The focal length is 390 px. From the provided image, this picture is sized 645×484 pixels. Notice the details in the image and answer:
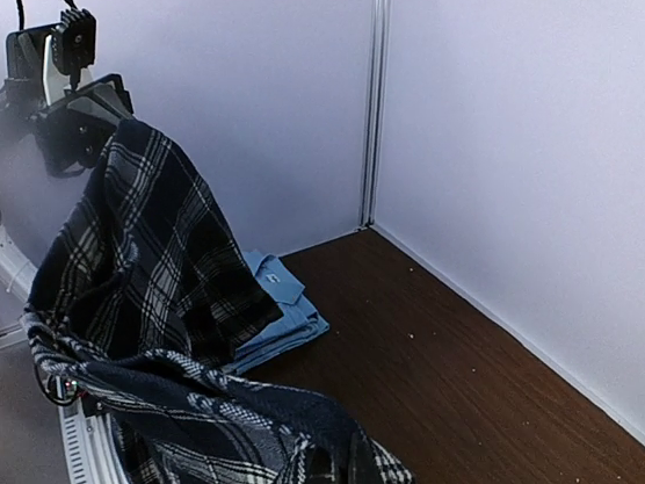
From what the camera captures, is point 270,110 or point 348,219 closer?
point 270,110

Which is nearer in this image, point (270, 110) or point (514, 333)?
point (514, 333)

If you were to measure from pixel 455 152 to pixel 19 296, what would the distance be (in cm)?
86.0

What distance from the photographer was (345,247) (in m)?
0.983

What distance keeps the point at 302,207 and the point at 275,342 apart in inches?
16.32

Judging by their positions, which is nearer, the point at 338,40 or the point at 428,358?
the point at 428,358

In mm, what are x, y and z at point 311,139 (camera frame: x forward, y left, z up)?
(909, 27, 241)

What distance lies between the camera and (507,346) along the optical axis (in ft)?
2.278

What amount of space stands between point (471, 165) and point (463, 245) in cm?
18.1

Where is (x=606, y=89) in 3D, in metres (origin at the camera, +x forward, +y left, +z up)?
(0.465, -0.434, 0.238)

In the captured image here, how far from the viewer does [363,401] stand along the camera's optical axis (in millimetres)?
607

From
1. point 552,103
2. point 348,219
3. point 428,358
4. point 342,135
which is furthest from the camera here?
point 348,219

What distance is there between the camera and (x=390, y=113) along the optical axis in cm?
91.3

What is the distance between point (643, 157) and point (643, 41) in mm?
176

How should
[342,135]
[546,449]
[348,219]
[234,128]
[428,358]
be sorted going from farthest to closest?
1. [348,219]
2. [342,135]
3. [234,128]
4. [428,358]
5. [546,449]

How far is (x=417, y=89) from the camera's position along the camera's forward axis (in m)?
0.815

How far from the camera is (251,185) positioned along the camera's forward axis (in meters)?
0.878

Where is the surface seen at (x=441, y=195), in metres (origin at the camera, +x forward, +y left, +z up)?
(0.847, -0.264, 0.104)

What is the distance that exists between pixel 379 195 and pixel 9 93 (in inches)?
34.75

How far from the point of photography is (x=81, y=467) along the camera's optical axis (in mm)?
467

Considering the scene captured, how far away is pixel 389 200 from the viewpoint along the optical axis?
101.3cm

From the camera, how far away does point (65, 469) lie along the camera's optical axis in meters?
0.457

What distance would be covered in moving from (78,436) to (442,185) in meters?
0.870
